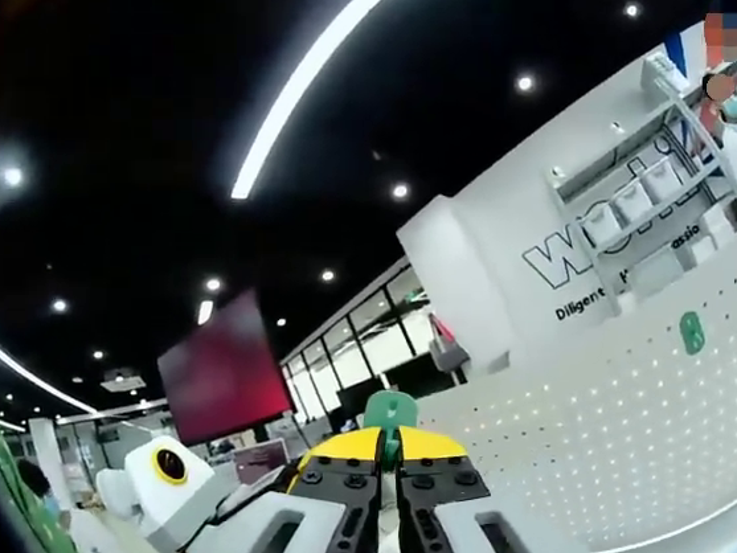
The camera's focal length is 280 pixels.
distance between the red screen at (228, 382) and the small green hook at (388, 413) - 72.4 centimeters
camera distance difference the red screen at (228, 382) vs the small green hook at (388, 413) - 55.4 centimeters
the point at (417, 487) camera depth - 6.1 centimeters
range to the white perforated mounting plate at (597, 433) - 19.3 centimeters
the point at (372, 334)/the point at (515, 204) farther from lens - the point at (372, 334)
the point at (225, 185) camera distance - 217.2 centimeters
